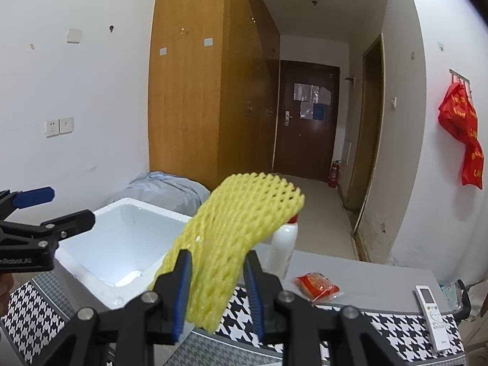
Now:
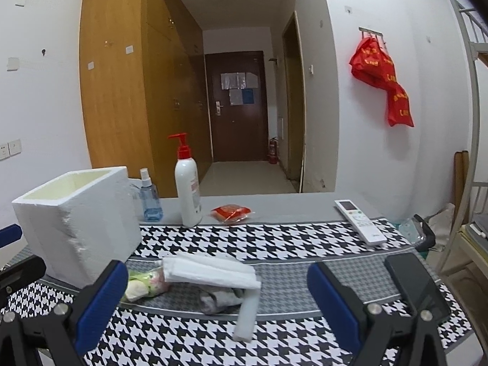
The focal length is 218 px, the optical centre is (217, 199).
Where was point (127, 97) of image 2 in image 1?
[199, 93]
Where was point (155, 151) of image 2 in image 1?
[221, 157]
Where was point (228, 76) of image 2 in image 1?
[301, 87]
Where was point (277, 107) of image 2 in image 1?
[346, 129]
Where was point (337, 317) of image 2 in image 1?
on the gripper
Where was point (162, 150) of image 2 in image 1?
[227, 156]
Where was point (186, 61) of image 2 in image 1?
[263, 64]
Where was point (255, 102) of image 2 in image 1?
[325, 119]
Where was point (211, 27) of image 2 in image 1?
[289, 32]
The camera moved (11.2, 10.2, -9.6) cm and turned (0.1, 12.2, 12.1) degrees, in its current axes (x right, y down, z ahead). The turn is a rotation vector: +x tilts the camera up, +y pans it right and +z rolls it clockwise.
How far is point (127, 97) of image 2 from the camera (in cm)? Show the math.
Same point in image 1: (199, 93)
Lens distortion: too large to triangulate
Depth ~ 133.6 cm
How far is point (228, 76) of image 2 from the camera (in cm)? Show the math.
Same point in image 1: (301, 87)
Lens distortion: too large to triangulate
Depth ~ 338.2 cm
